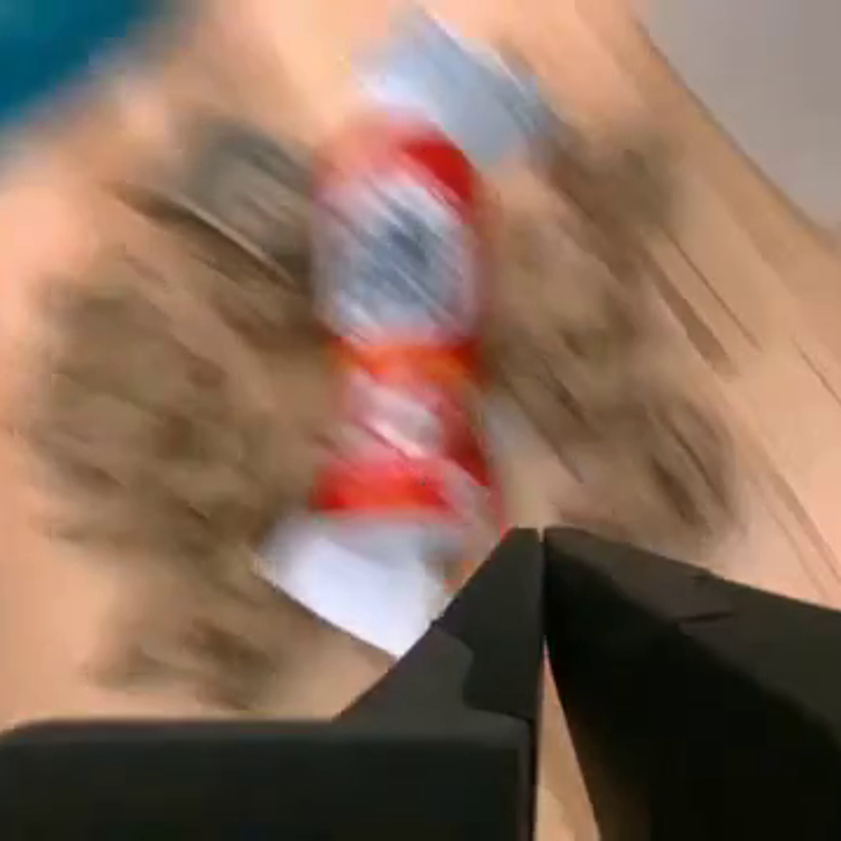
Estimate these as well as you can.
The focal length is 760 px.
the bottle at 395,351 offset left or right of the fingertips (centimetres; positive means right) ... -3.5
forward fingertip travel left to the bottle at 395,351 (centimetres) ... 16.0
